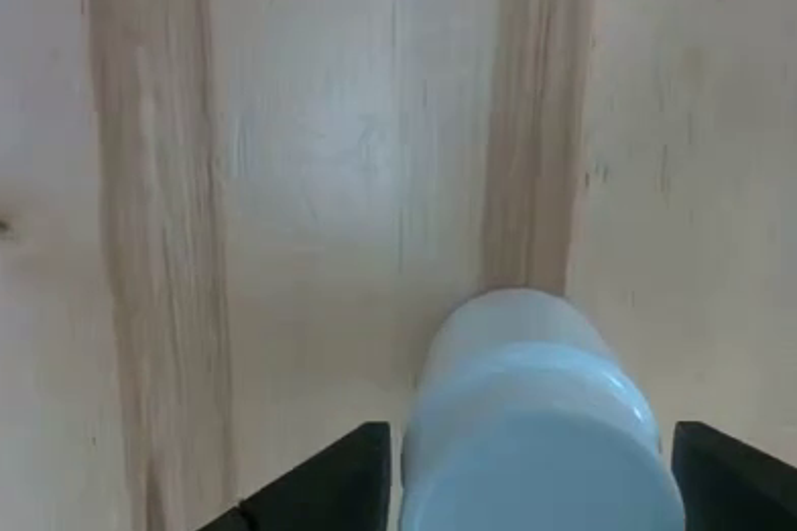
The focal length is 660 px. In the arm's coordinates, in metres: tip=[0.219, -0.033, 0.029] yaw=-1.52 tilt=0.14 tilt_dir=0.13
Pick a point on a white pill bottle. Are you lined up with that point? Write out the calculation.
White pill bottle: pixel (537, 489)
Spot straight below the gripper: (548, 461)
Error right in the image ≈ -0.004 m
Error up in the image ≈ 0.007 m (as if seen from straight overhead; perspective puts the point's pixel below the landing spot)
Image right, in the arm's axes = (cos(yaw), sin(yaw)) = (cos(-1.52), sin(-1.52)) = (0.051, -0.999)
Image up, in the arm's axes = (-sin(yaw), cos(yaw)) = (0.999, 0.051)
Move = error right · image right + error up · image up = -0.004 · (0.051, -0.999) + 0.007 · (0.999, 0.051) = (0.007, 0.004) m
Goal = tip + move = (0.219, -0.033) + (0.007, 0.004) = (0.226, -0.029) m
Distance to move = √(0.007² + 0.004²) = 0.008 m
Lined up (within 0.02 m)? 0.008 < 0.02, so yes
